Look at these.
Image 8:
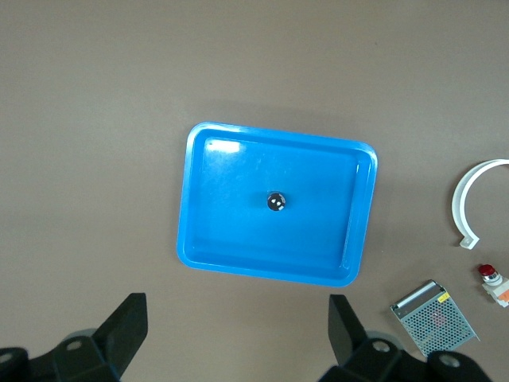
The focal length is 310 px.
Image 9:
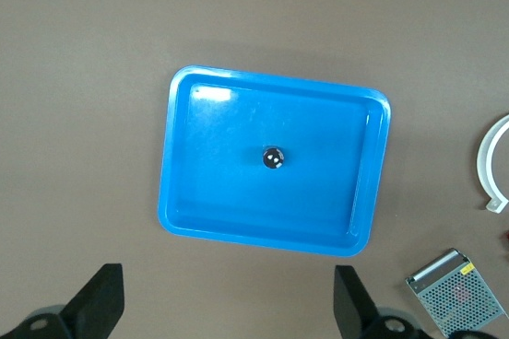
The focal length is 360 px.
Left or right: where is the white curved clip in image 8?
Right.

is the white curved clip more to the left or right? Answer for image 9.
Right.

